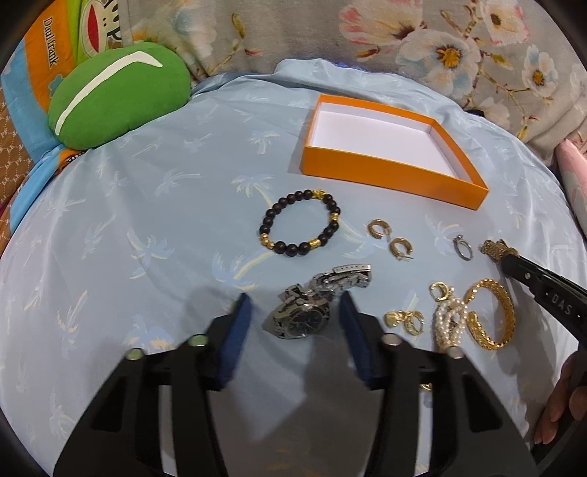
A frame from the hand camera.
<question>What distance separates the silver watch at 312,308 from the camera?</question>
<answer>4.2 inches</answer>
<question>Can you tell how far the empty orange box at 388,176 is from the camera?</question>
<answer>7.6 inches</answer>
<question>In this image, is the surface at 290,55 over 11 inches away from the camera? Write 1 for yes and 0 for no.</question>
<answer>1</answer>
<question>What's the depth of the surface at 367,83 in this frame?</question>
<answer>14.2 inches</answer>
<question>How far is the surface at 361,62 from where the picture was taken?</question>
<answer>14.7 inches</answer>
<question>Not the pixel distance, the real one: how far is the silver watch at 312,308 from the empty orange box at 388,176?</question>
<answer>5.8 inches</answer>
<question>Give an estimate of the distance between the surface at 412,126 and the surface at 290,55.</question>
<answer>12.2 inches</answer>
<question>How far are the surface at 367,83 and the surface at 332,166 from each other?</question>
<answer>12.5 inches</answer>
